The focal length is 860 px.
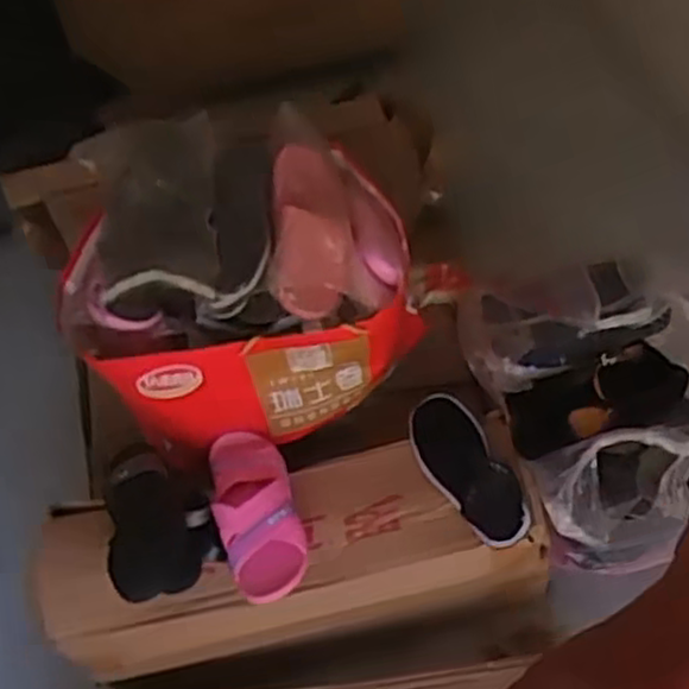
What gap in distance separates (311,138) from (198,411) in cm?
37.8

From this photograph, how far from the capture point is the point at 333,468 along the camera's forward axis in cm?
114.3

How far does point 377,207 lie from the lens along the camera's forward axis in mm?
1160

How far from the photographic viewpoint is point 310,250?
1.070 m

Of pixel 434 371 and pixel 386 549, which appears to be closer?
pixel 386 549

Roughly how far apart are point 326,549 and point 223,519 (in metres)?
0.144

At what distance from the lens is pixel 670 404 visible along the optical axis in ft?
3.600

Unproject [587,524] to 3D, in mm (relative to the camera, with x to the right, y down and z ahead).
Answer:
(318, 236, 1076)

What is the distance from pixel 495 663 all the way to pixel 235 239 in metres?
0.611

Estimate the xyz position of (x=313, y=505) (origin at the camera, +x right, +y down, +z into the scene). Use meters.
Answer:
(-0.039, 0.211, 1.113)

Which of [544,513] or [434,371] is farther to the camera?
[434,371]

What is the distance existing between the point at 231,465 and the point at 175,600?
0.603 ft

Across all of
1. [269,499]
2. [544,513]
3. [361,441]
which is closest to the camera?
[269,499]

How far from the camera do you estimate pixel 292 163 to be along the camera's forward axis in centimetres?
110.4

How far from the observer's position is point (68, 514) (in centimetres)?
114.5

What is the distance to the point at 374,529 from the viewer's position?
1.098 m

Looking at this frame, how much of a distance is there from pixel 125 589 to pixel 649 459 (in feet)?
2.198

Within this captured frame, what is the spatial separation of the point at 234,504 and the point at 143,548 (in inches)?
5.75

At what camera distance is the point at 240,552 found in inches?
39.57

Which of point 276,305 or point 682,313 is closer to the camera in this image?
point 276,305

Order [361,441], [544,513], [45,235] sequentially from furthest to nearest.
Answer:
[45,235]
[361,441]
[544,513]

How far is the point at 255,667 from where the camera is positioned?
124.2 centimetres

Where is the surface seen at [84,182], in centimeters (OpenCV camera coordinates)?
(-39.9, -24.4, 148.6)
